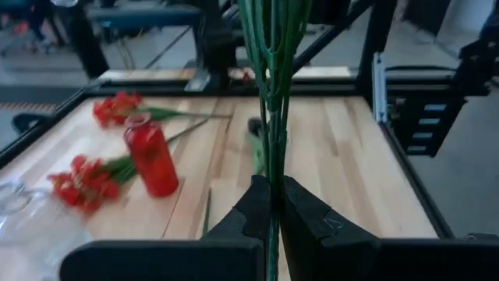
Measure the width of the red vase at (144, 137) from the image. 5.0 cm or so.
